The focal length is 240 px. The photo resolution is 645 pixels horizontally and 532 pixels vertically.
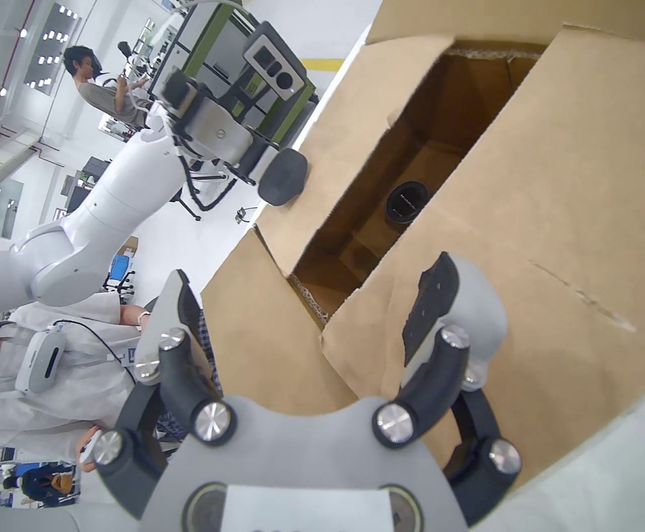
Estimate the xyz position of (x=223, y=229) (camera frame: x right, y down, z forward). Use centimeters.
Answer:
(-76.3, -22.6, 200.5)

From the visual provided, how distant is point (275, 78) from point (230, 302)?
0.252 meters

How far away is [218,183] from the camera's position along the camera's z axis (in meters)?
2.286

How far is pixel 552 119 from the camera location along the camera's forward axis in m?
0.107

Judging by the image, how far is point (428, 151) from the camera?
326 mm

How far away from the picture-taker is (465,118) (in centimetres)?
22.8

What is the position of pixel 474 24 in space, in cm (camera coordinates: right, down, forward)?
(11.3, -16.3, 15.1)

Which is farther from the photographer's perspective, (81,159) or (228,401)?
(81,159)

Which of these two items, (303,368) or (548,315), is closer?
(548,315)

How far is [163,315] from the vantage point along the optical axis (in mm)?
90

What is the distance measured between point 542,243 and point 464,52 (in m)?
0.154

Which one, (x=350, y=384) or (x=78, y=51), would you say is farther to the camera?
(x=78, y=51)

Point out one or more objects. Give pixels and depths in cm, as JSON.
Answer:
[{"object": "box", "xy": [563, 166], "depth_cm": 10.2}]

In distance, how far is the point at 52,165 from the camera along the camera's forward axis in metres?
4.139

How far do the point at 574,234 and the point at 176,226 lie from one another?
3198 mm

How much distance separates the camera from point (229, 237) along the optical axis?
190.7 centimetres

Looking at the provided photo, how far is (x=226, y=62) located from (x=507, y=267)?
6.016 feet

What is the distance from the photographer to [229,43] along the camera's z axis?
1.322m
